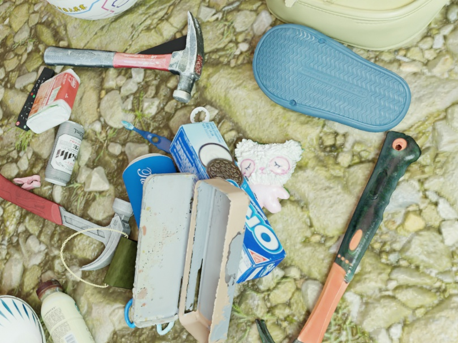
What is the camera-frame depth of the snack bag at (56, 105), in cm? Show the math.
Edges: (65, 70), (42, 132)
Real size across the view: about 11.5 cm
Size in the image = sqrt((65 - 42)^2 + (132 - 70)^2) = 66 px
Focal length: about 520 px
Distance from the camera = focal length * real size / size in the image = 520 * 11.5 / 66 = 90.6 cm
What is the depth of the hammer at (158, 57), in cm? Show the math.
Edges: (45, 63), (200, 25)
Real size across the view: about 27.2 cm
Size in the image = sqrt((200 - 45)^2 + (63 - 25)^2) = 160 px
Distance from the camera = focal length * real size / size in the image = 520 * 27.2 / 160 = 88.4 cm
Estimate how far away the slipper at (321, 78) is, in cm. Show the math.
Edges: (256, 46), (402, 119)
Real size across the view: about 21.5 cm
Size in the image = sqrt((402 - 256)^2 + (119 - 46)^2) = 163 px
Distance from the camera = focal length * real size / size in the image = 520 * 21.5 / 163 = 68.6 cm
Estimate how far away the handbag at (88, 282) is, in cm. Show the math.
Edges: (105, 227), (82, 282)
Real size across the view: about 8.3 cm
Size in the image = sqrt((105 - 82)^2 + (282 - 227)^2) = 60 px
Distance from the camera = focal length * real size / size in the image = 520 * 8.3 / 60 = 71.9 cm
